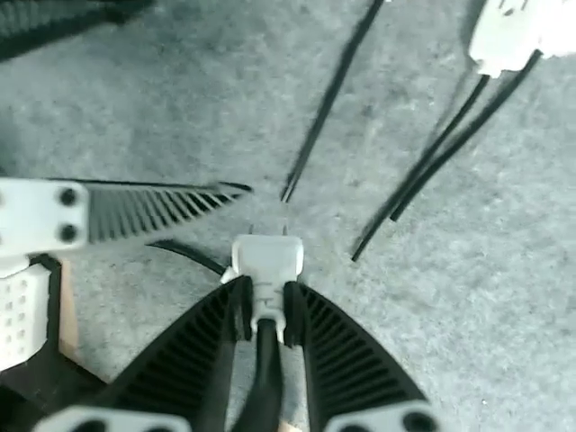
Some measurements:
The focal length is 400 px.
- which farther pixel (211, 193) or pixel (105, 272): pixel (105, 272)
